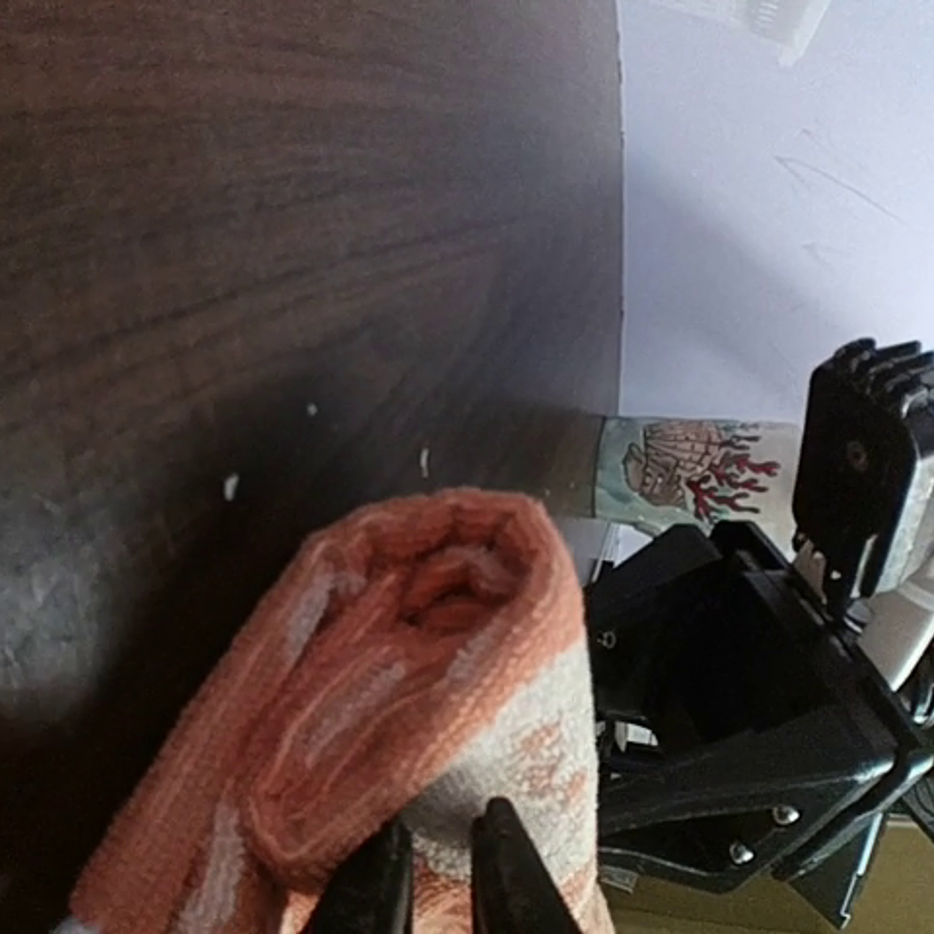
To be in line with the orange towel near (407, 676), the fingertips should slide 0.5 centimeters left.
The estimated depth of the orange towel near (407, 676) from the camera is 8.3 centimeters.
